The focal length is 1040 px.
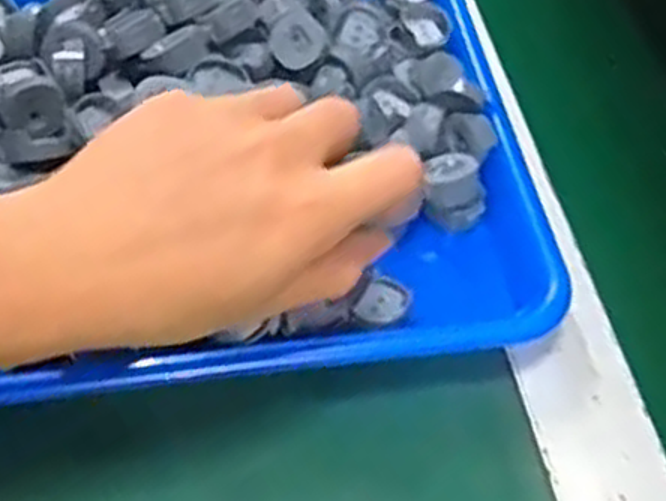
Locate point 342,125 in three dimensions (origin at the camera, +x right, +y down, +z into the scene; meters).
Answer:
(0.003, -0.045, 0.372)

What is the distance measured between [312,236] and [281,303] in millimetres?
31

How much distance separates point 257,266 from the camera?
33.6cm

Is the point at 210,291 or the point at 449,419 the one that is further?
the point at 449,419

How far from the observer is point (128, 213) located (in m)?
0.322

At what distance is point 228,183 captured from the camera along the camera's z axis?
13.04 inches

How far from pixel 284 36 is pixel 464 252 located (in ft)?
0.433

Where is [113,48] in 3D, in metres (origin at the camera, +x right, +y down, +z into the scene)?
(-0.102, -0.094, 0.481)

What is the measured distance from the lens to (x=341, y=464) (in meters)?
0.400

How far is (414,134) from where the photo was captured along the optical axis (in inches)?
19.07

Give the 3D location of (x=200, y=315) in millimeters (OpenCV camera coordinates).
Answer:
(-43, 21, 342)

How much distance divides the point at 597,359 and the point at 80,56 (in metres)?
0.264

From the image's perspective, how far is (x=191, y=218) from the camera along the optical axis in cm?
32.6

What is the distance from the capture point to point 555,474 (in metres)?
0.411

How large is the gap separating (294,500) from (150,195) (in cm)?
13.5

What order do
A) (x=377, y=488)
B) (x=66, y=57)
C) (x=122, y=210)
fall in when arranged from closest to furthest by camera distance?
(x=122, y=210)
(x=377, y=488)
(x=66, y=57)

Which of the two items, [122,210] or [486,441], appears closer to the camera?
[122,210]

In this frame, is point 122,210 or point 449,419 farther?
point 449,419

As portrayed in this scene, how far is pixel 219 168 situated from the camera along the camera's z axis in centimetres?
33.3

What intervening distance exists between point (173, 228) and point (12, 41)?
0.199 metres

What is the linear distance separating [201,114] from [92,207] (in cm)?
5.0

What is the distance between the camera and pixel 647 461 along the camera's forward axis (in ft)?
1.367

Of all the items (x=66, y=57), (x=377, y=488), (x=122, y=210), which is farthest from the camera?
(x=66, y=57)
